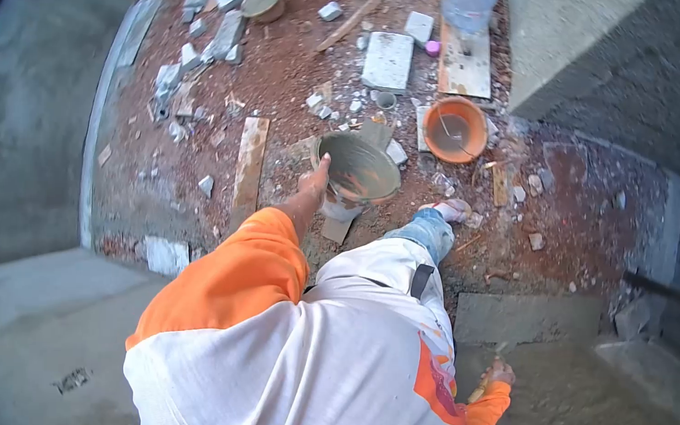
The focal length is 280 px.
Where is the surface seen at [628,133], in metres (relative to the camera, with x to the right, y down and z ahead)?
(1.300, -0.396, 0.729)

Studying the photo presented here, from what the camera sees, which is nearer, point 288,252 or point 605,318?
point 288,252

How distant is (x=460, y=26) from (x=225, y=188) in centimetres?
149.5

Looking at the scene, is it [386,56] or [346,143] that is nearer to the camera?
[346,143]

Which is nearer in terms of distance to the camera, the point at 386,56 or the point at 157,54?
the point at 386,56

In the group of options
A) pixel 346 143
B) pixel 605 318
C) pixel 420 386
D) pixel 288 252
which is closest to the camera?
pixel 420 386

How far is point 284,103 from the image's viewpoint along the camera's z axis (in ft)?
4.36

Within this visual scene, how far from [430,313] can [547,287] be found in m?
1.24

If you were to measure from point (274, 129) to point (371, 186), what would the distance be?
74.3 centimetres

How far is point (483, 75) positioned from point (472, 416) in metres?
1.32

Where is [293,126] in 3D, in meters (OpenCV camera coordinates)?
(-0.231, -0.416, 1.318)

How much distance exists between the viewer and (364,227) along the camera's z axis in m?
1.27

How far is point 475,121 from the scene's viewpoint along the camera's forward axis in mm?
962

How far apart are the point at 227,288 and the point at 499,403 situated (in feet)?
1.87

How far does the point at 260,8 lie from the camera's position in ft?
3.92

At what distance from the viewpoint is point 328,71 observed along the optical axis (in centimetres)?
128.2

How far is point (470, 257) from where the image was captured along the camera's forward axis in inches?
47.63

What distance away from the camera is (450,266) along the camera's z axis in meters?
1.23

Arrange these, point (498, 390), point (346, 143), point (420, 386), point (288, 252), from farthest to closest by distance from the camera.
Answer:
1. point (346, 143)
2. point (498, 390)
3. point (288, 252)
4. point (420, 386)

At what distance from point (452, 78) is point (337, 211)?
0.89 metres

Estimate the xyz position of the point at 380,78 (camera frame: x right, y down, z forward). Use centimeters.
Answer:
(16.3, -58.8, 113.1)

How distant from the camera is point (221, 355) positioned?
108 millimetres

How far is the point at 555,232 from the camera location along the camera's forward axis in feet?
3.64
